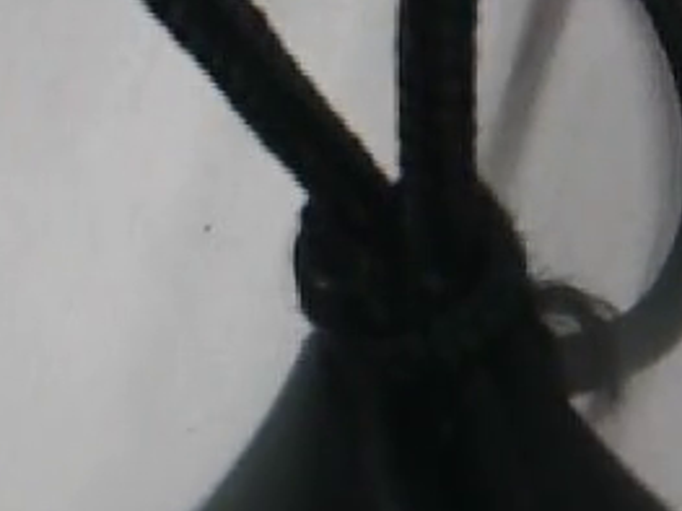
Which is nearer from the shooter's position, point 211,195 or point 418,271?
point 418,271

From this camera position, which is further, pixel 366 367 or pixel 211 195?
pixel 211 195

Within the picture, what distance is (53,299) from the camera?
9.41 inches

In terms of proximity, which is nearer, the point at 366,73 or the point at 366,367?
the point at 366,367

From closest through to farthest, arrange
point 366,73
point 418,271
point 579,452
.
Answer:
1. point 579,452
2. point 418,271
3. point 366,73

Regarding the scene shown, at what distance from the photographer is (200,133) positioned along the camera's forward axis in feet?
0.757

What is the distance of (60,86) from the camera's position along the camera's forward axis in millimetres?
234

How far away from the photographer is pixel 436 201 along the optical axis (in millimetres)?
111

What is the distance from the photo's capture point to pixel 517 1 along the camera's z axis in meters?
0.219

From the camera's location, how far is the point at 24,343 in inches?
9.49

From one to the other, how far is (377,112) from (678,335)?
66 millimetres

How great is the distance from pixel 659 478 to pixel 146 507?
0.304 feet

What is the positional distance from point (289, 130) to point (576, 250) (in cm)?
12.5

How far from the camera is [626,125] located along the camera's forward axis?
21.8 centimetres

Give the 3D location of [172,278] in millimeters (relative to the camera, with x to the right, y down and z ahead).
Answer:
(-30, 4, 235)

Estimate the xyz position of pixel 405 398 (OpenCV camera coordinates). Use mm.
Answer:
(5, 11, 101)

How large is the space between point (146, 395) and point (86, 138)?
4.8cm

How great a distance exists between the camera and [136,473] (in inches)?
9.48

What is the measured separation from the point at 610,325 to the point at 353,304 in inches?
4.64

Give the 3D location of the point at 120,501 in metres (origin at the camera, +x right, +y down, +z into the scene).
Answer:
(-0.040, 0.045, 0.242)

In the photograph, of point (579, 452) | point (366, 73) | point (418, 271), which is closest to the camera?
point (579, 452)

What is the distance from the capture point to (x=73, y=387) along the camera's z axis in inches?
9.47
